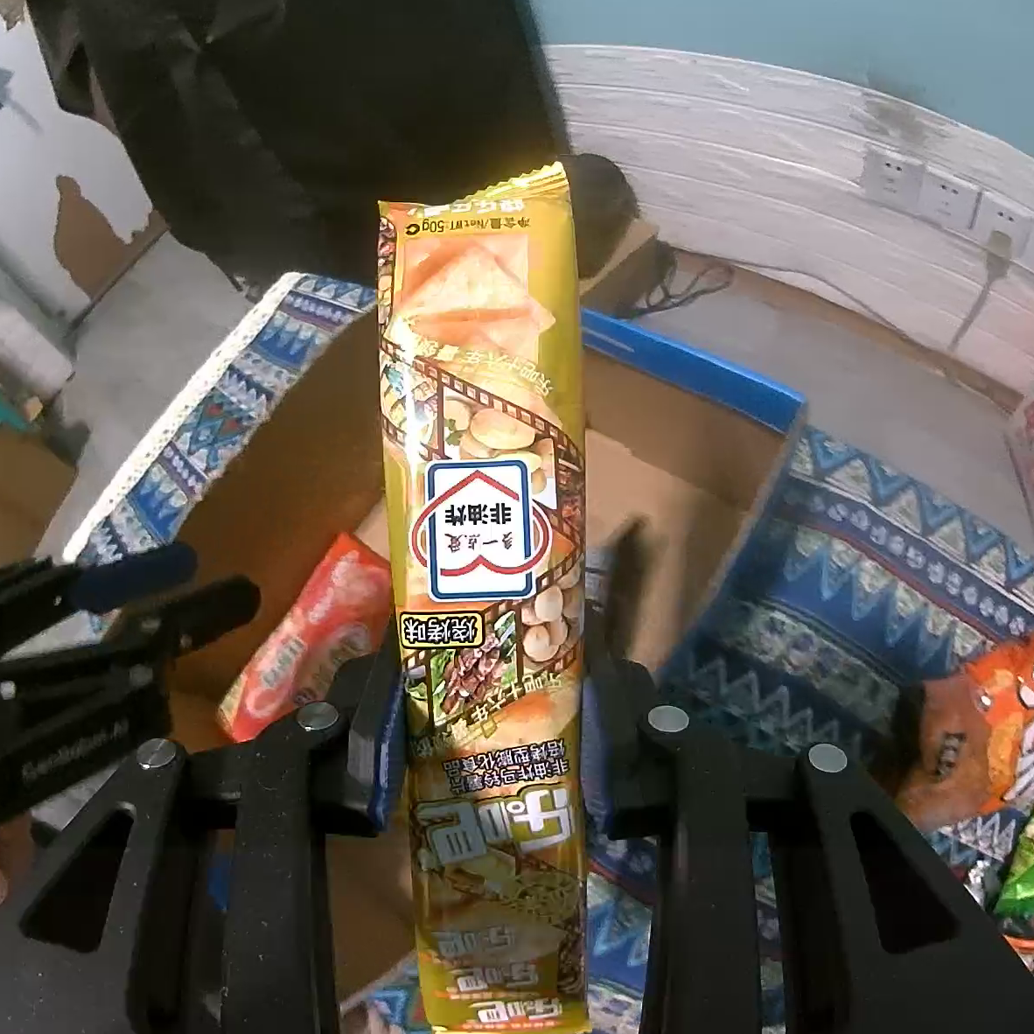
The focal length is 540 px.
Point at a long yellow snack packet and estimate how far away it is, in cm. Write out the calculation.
Location: (478, 277)
Edges: (397, 609), (582, 600)
Size in pixels = √((582 − 397)² + (609 − 600)²) = 185 px
Physical size ≈ 3.2 cm
Depth = focal length × physical size / size in pixels = 540 × 3.2 / 185 = 9.3 cm
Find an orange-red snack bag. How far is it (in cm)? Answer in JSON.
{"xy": [338, 620], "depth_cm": 29.5}
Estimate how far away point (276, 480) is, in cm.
29.0
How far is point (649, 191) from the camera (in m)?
0.802
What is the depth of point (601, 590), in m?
0.286
